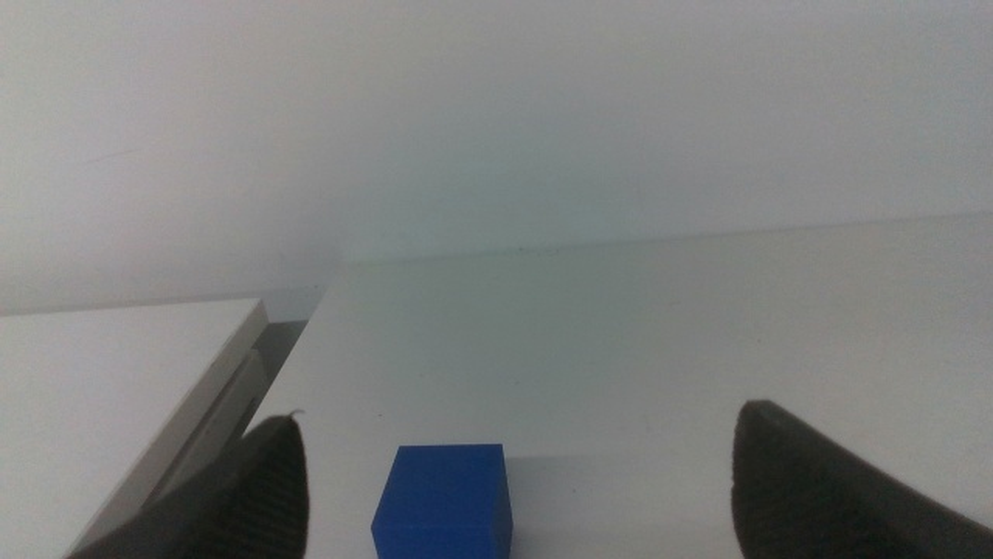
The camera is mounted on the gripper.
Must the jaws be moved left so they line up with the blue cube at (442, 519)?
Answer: Yes
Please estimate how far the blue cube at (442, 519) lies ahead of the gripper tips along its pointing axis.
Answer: The blue cube at (442, 519) is 5.4 in ahead.
